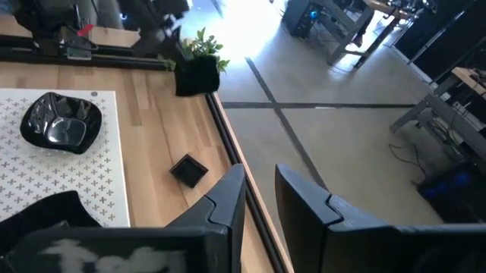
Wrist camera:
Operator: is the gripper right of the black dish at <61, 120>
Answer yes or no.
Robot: yes
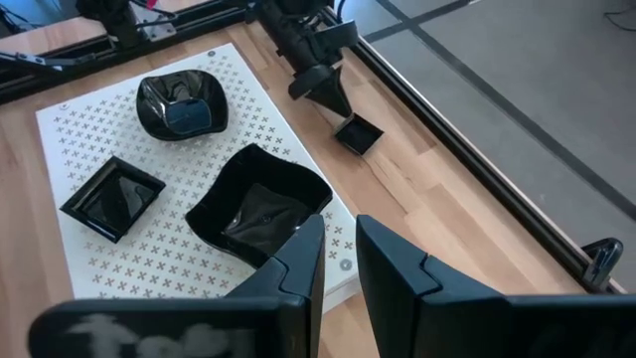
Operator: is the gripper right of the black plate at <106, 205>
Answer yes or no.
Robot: yes
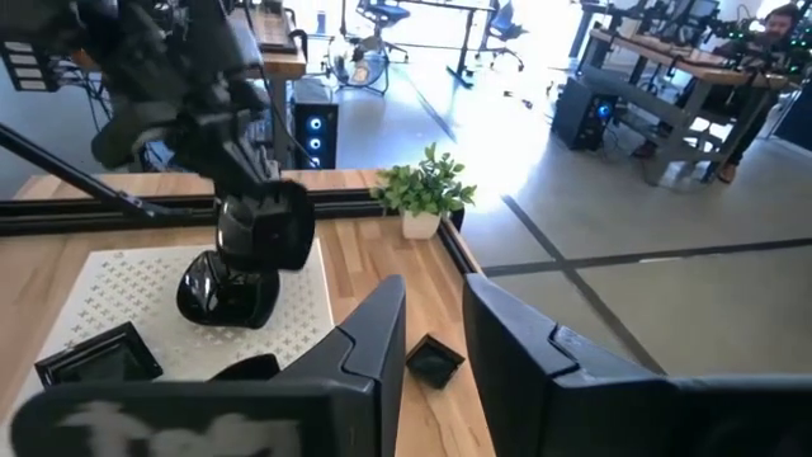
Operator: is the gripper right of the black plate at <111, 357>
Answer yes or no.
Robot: yes
